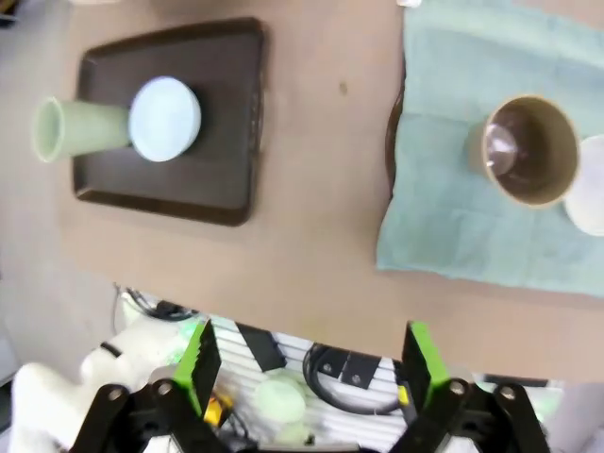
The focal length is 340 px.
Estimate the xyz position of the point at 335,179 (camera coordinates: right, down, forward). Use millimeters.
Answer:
(41, -68, 429)

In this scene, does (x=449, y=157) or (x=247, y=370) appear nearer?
(x=449, y=157)

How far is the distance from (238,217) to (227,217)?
0.65 inches

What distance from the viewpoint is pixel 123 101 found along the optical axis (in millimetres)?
495

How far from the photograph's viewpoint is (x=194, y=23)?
42.8 cm

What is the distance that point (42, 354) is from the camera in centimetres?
250.4

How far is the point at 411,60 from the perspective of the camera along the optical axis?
1.129 feet

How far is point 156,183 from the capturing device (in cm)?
50.9

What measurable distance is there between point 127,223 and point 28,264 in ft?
8.336

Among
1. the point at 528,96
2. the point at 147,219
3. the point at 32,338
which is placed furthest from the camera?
the point at 32,338

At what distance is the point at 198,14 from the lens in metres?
0.424

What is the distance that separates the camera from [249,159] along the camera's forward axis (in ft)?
1.469

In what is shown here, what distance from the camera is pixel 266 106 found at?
0.432 m

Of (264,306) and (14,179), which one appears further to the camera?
(14,179)

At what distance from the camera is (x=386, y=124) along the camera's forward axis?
0.393 meters

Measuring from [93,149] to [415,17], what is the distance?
0.473 meters

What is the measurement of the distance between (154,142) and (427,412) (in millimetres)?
457

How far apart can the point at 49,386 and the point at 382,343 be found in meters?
0.597

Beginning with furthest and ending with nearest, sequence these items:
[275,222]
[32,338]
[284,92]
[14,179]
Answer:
[32,338] > [14,179] > [275,222] > [284,92]

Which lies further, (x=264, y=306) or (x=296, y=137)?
(x=264, y=306)

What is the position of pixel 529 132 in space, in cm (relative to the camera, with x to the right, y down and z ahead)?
(23.7, -10.5, 29.1)

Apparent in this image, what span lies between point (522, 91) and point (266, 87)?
1.072 ft

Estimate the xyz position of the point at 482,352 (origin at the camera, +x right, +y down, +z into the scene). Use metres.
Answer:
(0.257, 0.170, 0.423)
